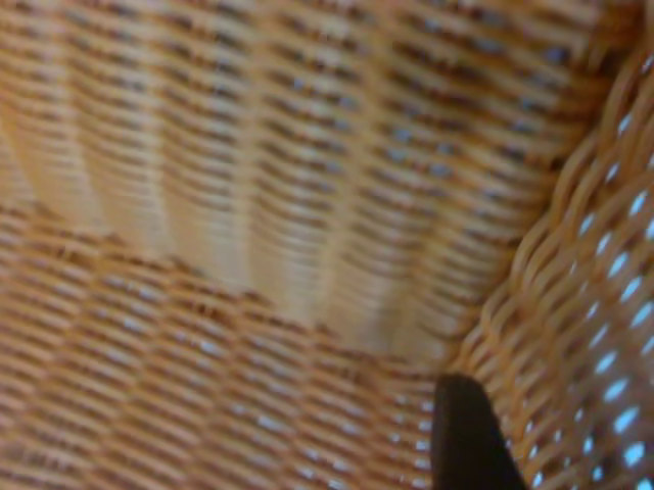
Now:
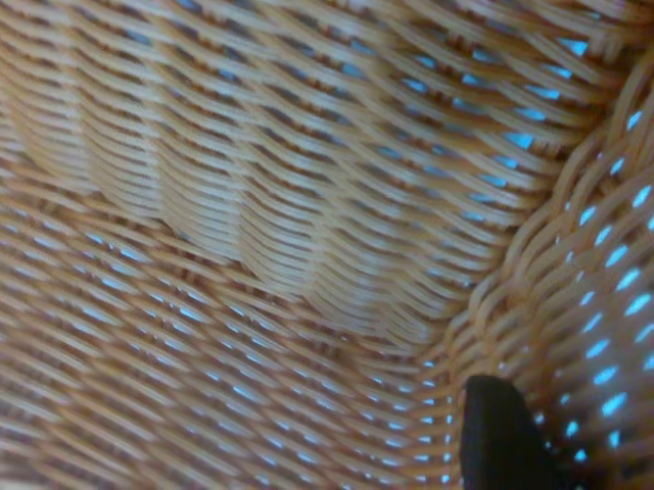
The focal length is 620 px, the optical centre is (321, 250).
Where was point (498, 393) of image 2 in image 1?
on the gripper
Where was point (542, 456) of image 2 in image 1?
on the gripper
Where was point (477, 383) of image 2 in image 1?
on the gripper
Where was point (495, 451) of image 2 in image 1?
on the gripper
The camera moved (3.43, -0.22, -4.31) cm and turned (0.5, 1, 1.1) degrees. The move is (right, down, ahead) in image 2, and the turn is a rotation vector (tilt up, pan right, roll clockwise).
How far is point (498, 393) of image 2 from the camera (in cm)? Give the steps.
In image 1: it moves with the camera, so can't triangulate
Estimated depth: about 11.2 cm
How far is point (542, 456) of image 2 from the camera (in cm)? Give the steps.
In image 1: it moves with the camera, so can't triangulate
Estimated depth: about 9.2 cm
